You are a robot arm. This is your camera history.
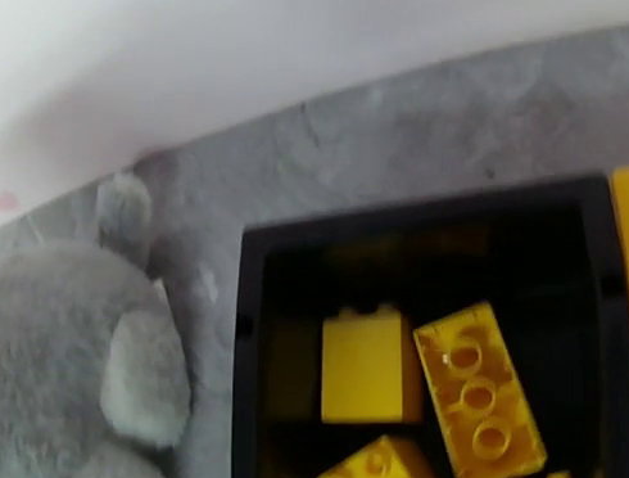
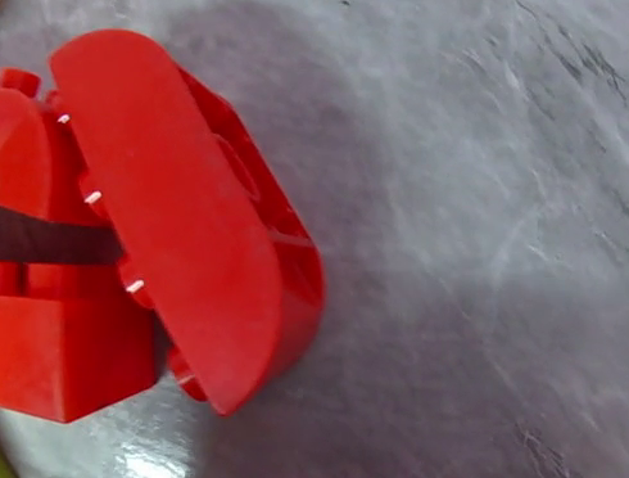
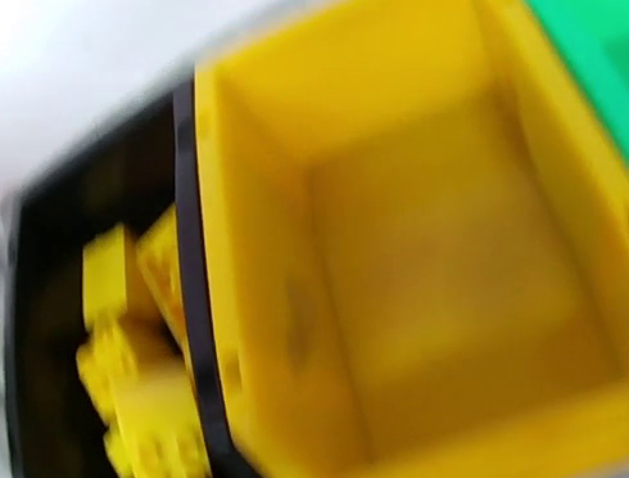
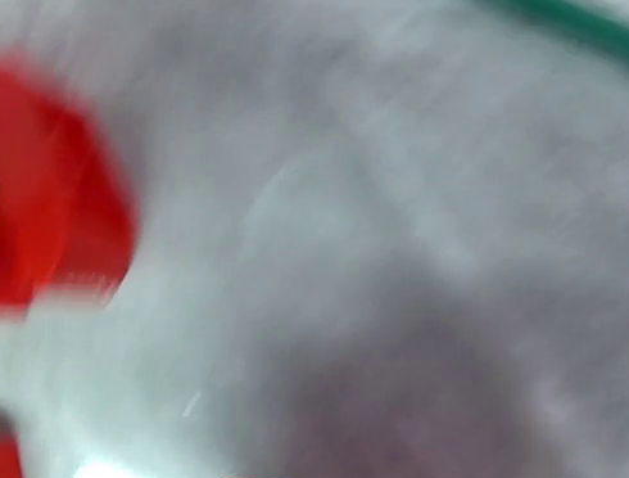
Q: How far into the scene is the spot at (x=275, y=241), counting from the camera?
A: 125 mm from the camera.
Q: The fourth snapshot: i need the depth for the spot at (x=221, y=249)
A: The spot at (x=221, y=249) sits about 126 mm away.
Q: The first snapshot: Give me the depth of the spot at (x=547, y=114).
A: 237 mm or so.
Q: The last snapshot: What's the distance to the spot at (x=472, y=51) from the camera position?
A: Estimated at 123 mm.
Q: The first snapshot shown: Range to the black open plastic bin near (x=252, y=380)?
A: 163 mm or so.
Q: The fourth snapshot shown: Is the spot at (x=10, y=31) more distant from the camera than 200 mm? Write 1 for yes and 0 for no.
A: 0
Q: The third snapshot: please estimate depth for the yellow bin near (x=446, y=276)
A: About 209 mm.
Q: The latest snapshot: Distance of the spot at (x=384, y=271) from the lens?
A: 120 mm or so.
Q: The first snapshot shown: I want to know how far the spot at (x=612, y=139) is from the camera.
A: Somewhere near 218 mm.
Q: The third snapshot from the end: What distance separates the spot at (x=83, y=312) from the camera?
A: 80 mm or so.
